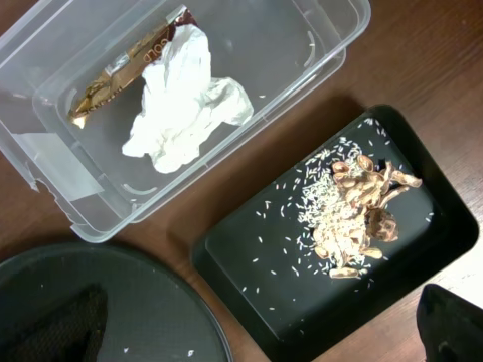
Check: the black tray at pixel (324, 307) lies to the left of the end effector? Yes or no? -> no
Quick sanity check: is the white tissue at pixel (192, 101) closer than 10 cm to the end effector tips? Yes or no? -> no
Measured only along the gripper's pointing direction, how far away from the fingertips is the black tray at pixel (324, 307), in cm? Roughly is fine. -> 22
